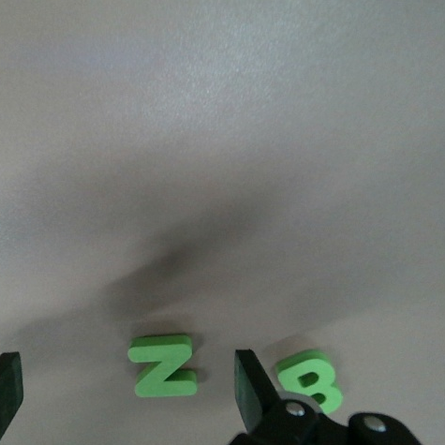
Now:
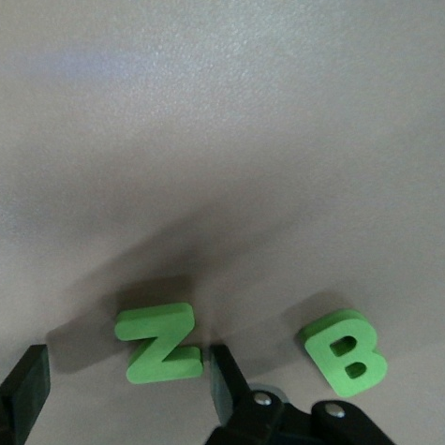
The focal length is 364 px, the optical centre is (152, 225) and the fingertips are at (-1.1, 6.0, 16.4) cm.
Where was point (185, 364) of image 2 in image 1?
[182, 384]
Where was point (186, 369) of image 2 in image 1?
[183, 388]
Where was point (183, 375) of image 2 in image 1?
[180, 393]
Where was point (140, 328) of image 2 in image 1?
[148, 353]
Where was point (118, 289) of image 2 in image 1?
[132, 320]
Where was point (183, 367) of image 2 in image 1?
[181, 387]
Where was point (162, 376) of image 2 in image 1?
[164, 392]
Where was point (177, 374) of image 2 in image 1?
[176, 391]
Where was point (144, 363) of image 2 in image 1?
[150, 381]
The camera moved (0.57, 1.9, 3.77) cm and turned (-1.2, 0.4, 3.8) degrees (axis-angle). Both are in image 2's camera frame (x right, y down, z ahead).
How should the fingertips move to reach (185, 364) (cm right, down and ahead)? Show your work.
Match in image 1: (182, 384)
Lens distortion: small, but the point shifts too little to triangulate reliably
Depth ≈ 14.4 cm
Right of the camera = (x - centre x) · depth / focal length = (185 - 152) · 14.4 / 364 = 1.3 cm
Down from the camera = (y - centre y) · depth / focal length = (364 - 225) · 14.4 / 364 = 5.5 cm
Offset = (right, down, depth) - fingertips = (1.3, 5.5, 14.4) - (-1.1, 6.0, 16.4) = (2.4, -0.5, -2.0) cm
Between the fingers? maybe
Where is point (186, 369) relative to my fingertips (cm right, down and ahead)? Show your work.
Match in image 1: (183, 388)
Lens distortion: small
With the camera's turn undone = (183, 388) rotated by (1.2, -0.4, -3.8) degrees = (191, 377)
Shift in y = 377 - 369 = 8 px, too small to triangulate
Depth ≈ 14.4 cm
Right of the camera = (x - centre x) · depth / focal length = (186 - 152) · 14.4 / 364 = 1.3 cm
Down from the camera = (y - centre y) · depth / focal length = (369 - 225) · 14.4 / 364 = 5.7 cm
Offset = (right, down, depth) - fingertips = (1.3, 5.7, 14.4) - (-1.1, 6.0, 16.4) = (2.4, -0.3, -2.0) cm
Between the fingers? maybe
